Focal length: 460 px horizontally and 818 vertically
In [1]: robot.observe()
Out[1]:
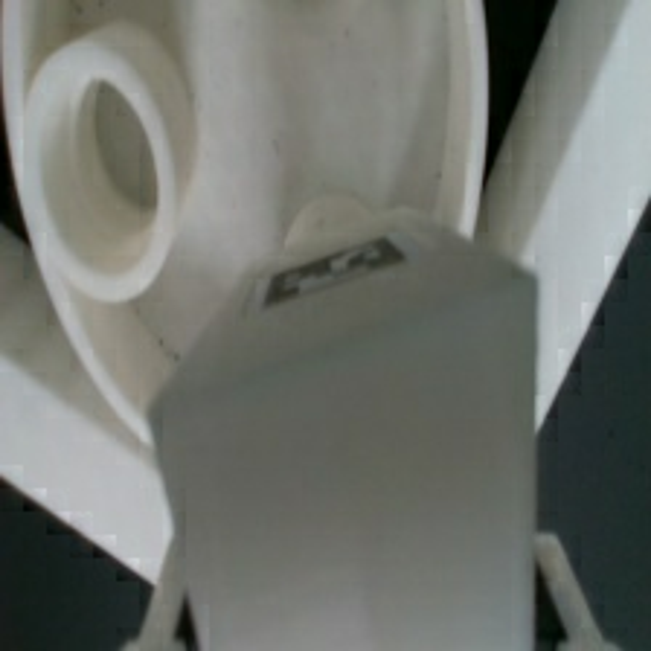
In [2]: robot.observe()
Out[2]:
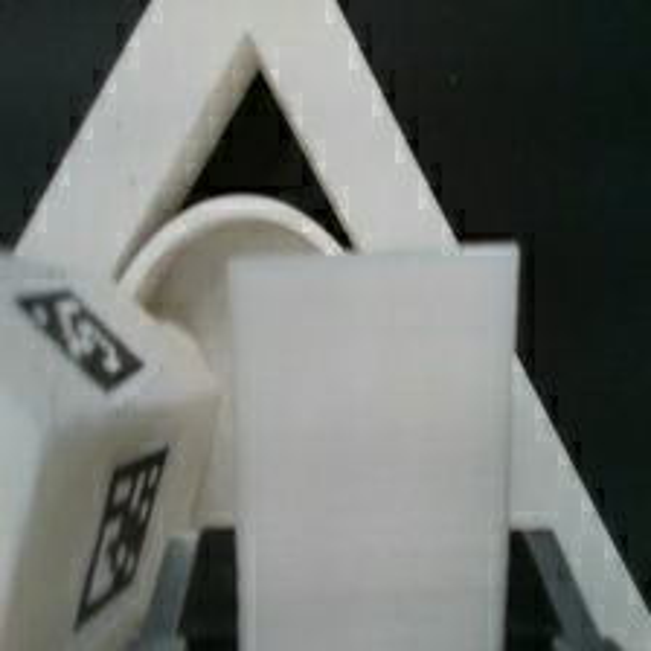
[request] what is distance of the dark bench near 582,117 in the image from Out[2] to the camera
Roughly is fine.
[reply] 16 cm
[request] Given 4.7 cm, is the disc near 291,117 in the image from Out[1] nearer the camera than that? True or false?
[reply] False
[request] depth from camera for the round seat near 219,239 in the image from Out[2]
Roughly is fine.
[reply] 14 cm
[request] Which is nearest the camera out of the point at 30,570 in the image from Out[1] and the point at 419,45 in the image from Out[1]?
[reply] The point at 419,45 in the image from Out[1]
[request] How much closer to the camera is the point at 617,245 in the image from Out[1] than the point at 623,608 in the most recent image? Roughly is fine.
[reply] 4 cm
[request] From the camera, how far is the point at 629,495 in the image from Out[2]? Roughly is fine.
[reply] 17 cm
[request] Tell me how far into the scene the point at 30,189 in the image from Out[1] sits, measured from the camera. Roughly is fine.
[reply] 10 cm
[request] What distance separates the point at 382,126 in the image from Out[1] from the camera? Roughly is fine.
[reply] 12 cm
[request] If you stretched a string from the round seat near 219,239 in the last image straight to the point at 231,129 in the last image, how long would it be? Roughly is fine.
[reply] 3 cm
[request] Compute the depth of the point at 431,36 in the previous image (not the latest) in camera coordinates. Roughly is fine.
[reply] 11 cm
